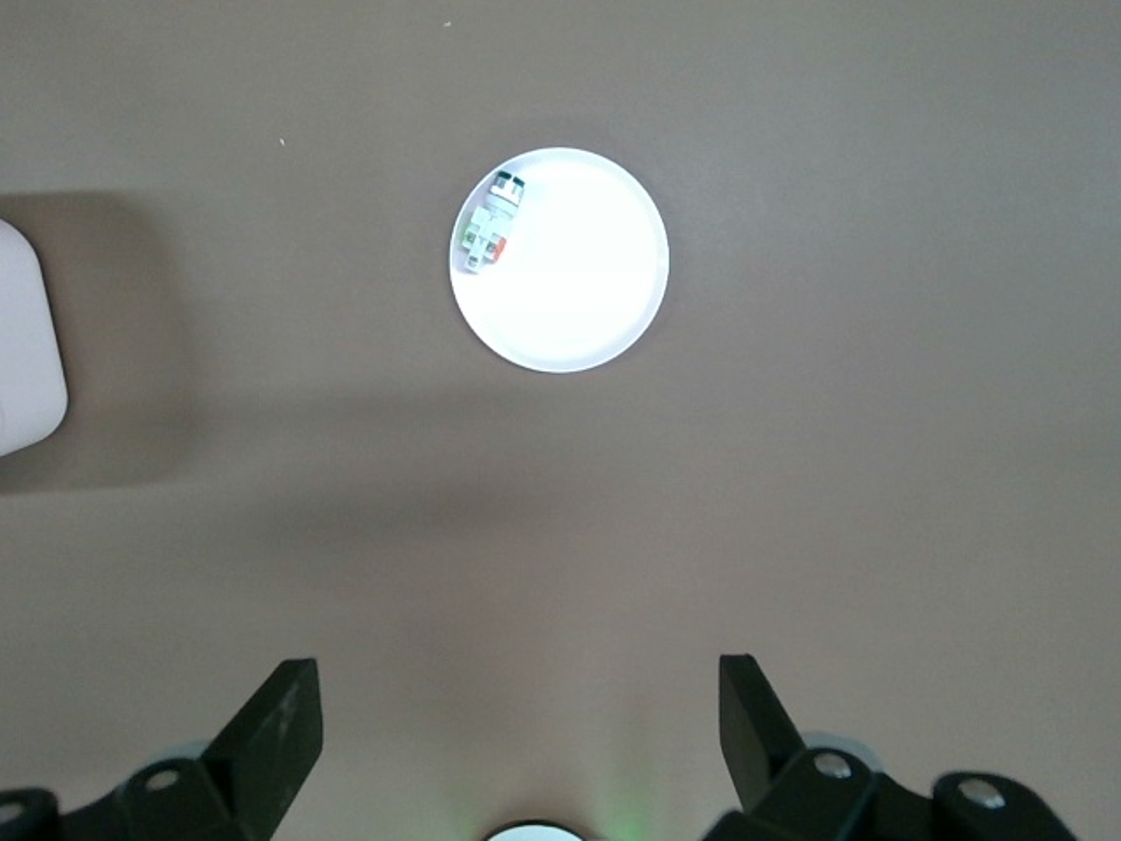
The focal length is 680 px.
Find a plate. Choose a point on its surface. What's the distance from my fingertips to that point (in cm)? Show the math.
Where the fingertips would meet: at (519, 670), depth: about 16.4 cm
Plate: at (587, 289), depth: about 58.7 cm
Forward = object depth - fingertip depth = 58.7 - 16.4 = 42.3 cm
Right of the fingertips: about 3.1 cm
Down from the fingertips: about -17.5 cm
Straight-line distance = sqrt(forward^2 + right^2 + down^2) = sqrt(42.3^2 + 3.1^2 + (-17.5)^2) = 45.9 cm
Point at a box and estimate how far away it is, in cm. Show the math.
Location: (21, 351)
Edge pixels: (35, 249), (35, 444)
Size in the image = 444 - 249 = 195 px
Real size: about 16.5 cm
Depth = focal length * real size / size in the image = 680 * 16.5 / 195 = 57.5 cm
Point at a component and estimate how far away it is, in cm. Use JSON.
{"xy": [486, 225], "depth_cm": 54.3}
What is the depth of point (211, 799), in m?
0.100
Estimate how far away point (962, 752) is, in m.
0.683
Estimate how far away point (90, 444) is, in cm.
61.1
